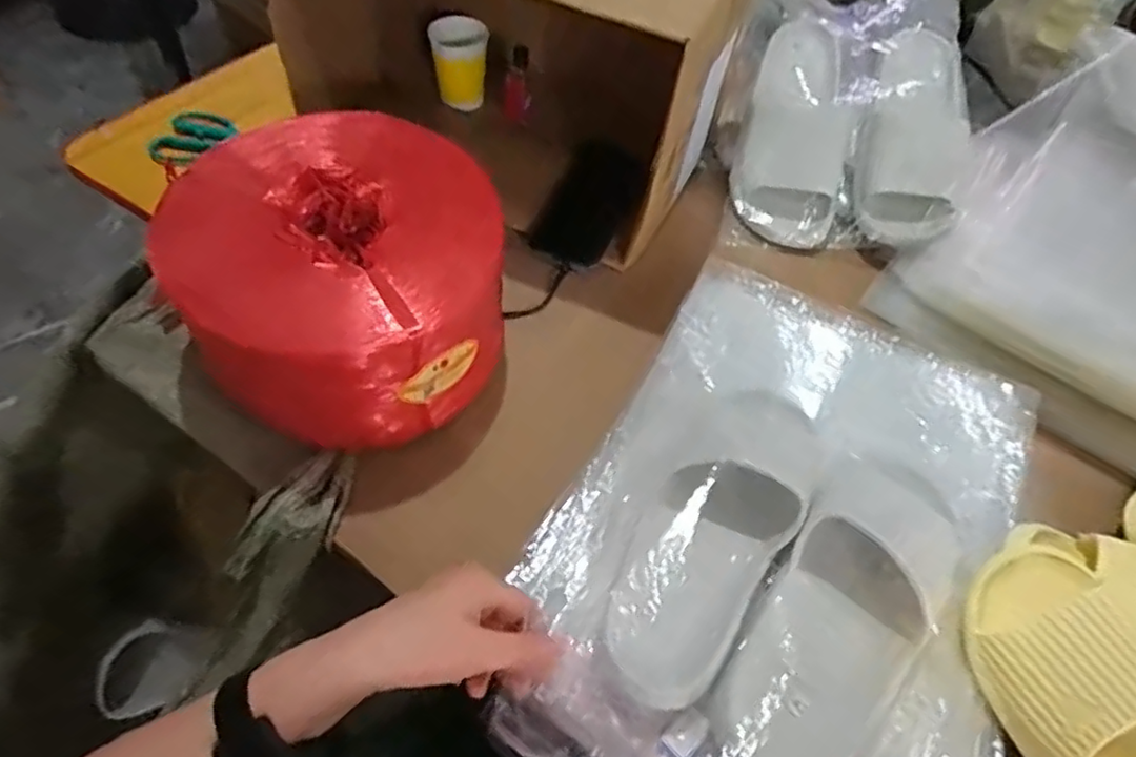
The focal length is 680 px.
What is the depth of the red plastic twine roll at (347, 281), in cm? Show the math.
Edge pixels: (145, 254), (504, 254)
Physical span: about 30.6 cm
Span in pixels = 504 - 145 = 359 px
Depth = focal length * physical span / span in pixels = 680 * 30.6 / 359 = 58.0 cm
